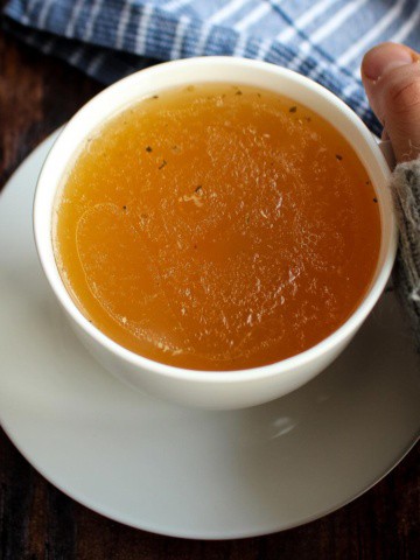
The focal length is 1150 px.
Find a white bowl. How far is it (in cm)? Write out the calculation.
Pixel: (205, 379)
Edge pixels: (205, 57), (219, 407)
Apparent size = sqrt((219 - 205)^2 + (407 - 57)^2) = 350 px
Actual size ≈ 10.8 cm
Distance = focal length * actual size / apparent size = 1150 * 10.8 / 350 = 35.5 cm
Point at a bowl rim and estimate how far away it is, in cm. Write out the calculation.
Pixel: (215, 375)
Edge pixels: (33, 207), (393, 259)
Apparent size = sqrt((393 - 33)^2 + (259 - 207)^2) = 364 px
Actual size ≈ 10.7 cm
Distance = focal length * actual size / apparent size = 1150 * 10.7 / 364 = 33.8 cm
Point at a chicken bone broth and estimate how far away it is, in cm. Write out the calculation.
Pixel: (216, 229)
Edge pixels: (55, 224), (379, 231)
Apparent size = sqrt((379 - 55)^2 + (231 - 224)^2) = 324 px
Actual size ≈ 10.2 cm
Distance = focal length * actual size / apparent size = 1150 * 10.2 / 324 = 36.2 cm
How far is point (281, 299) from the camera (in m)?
0.358
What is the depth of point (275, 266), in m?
0.361
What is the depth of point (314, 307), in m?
0.357
